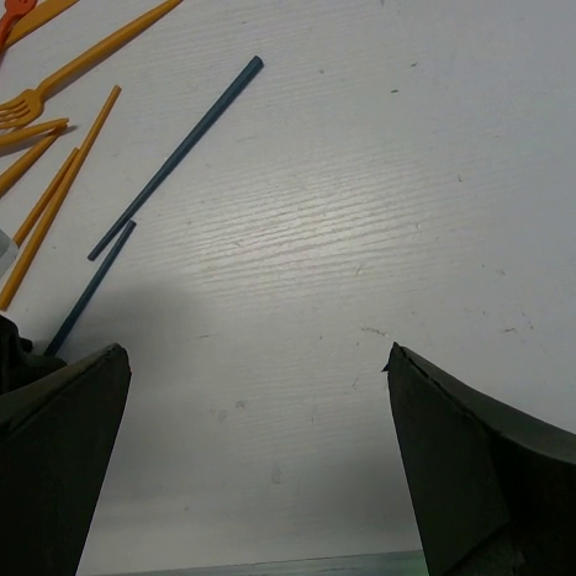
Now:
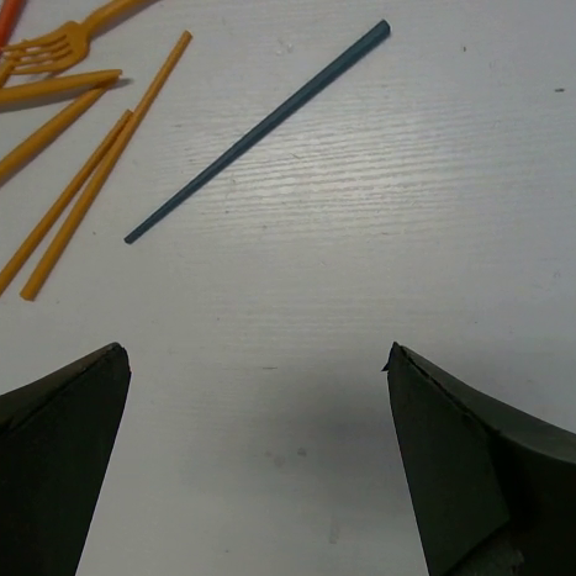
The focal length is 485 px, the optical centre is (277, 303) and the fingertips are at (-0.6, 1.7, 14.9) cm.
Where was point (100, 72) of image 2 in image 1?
[51, 121]
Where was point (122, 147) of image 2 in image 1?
[73, 177]
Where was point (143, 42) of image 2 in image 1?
[84, 98]
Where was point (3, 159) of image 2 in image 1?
out of view
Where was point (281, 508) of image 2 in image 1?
[228, 458]
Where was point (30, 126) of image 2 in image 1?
out of view
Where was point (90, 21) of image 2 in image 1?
[42, 87]
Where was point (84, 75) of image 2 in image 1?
[39, 126]
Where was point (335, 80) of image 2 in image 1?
[230, 106]
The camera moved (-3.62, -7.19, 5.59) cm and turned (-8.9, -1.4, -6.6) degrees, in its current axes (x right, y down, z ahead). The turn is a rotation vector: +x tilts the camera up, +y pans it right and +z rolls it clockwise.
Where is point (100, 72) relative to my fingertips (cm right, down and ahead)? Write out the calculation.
In image 1: (51, 121)
Lens distortion: small
Without the rotation = (51, 121) rotated by (8.9, 1.4, 6.6) degrees = (76, 5)
Shift in y = 5 - 72 = -67 px
Pixels from centre = 5 - 303 = -298 px
Depth = (focal length * move down - pixels from centre * move ahead) / shift = (485 * (-7.19) - (-298) * 5.59) / (-67) = (-3487.15 - (-1665.82)) / (-67) = -1821.33 / (-67) = 27.2 cm
Right of the camera ~ -10.1 cm
Down from the camera ~ -13.1 cm
From the fingertips = (right, down, depth) - fingertips = (-10.1, -13.1, 27.2) - (-0.6, 1.7, 14.9) = (-9.5, -14.8, 12.3) cm
If I closed now, would that point be between the fingertips? no
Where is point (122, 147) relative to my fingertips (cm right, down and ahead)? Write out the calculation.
In image 1: (73, 177)
Lens distortion: small
Without the rotation = (73, 177) rotated by (8.9, 1.4, 6.6) degrees = (96, 71)
Shift in y = 71 - 147 = -76 px
Pixels from centre = 71 - 303 = -232 px
Depth = (focal length * move down - pixels from centre * move ahead) / shift = (485 * (-7.19) - (-232) * 5.59) / (-76) = (-3487.15 - (-1296.88)) / (-76) = -2190.27 / (-76) = 28.8 cm
Right of the camera = (x - centre x) * depth / focal length = (122 - 277) * 28.8 / 485 = -9.2 cm
Down from the camera = (y - centre y) * depth / focal length = (147 - 303) * 28.8 / 485 = -9.3 cm
From the fingertips = (right, down, depth) - fingertips = (-9.2, -9.3, 28.8) - (-0.6, 1.7, 14.9) = (-8.6, -11.0, 13.9) cm
If I closed now, would that point be between the fingertips? no
